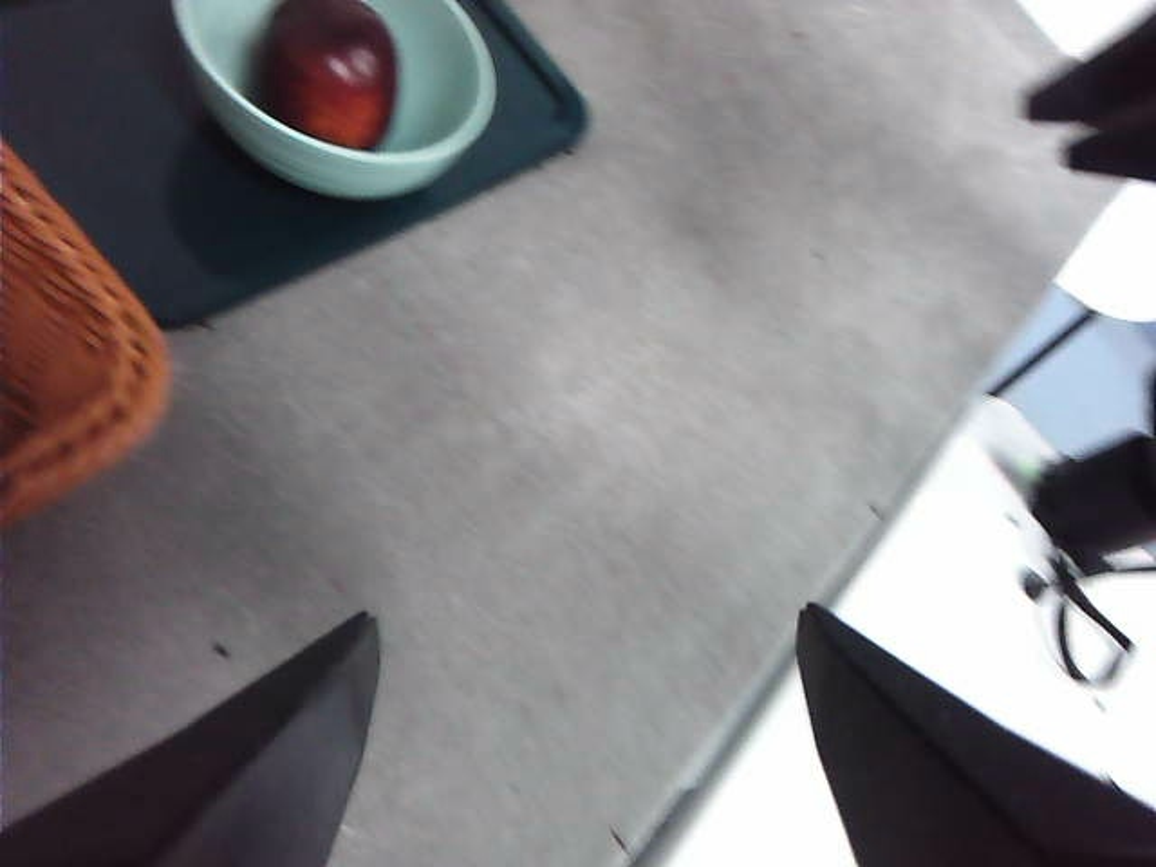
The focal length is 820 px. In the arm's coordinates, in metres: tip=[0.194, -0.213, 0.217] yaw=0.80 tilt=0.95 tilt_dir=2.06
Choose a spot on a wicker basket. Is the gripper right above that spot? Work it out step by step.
Wicker basket: pixel (82, 347)
Where the gripper would land: (367, 790)
Error right in the picture ≈ -0.110 m
Error up in the picture ≈ 0.111 m
Picture right, in the arm's axes = (cos(yaw), sin(yaw)) = (cos(0.80), sin(0.80)) = (0.697, 0.717)
Picture up, in the arm's axes = (-sin(yaw), cos(yaw)) = (-0.717, 0.697)
Move = error right × picture right + error up × picture up = -0.110 × (0.697, 0.717) + 0.111 × (-0.717, 0.697) = (-0.156, -0.002) m
Target = tip + move = (0.194, -0.213) + (-0.156, -0.002) = (0.038, -0.215) m
Distance to move = √((-0.156)² + (-0.002)²) = 0.156 m
Lined up (within 0.02 m)? 0.156 ≥ 0.02, so no
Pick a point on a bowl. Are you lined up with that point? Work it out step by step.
Bowl: pixel (443, 109)
Where the gripper would land: (367, 790)
Error right in the picture ≈ -0.013 m (as if seen from straight overhead; perspective puts the point's pixel right of the landing spot)
Error up in the picture ≈ 0.275 m
Picture right, in the arm's axes = (cos(yaw), sin(yaw)) = (cos(0.80), sin(0.80)) = (0.697, 0.717)
Picture up, in the arm's axes = (-sin(yaw), cos(yaw)) = (-0.717, 0.697)
Move = error right × picture right + error up × picture up = -0.013 × (0.697, 0.717) + 0.275 × (-0.717, 0.697) = (-0.206, 0.182) m
Target = tip + move = (0.194, -0.213) + (-0.206, 0.182) = (-0.012, -0.031) m
Distance to move = √((-0.206)² + 0.182²) = 0.275 m
Lined up (within 0.02 m)? 0.275 ≥ 0.02, so no
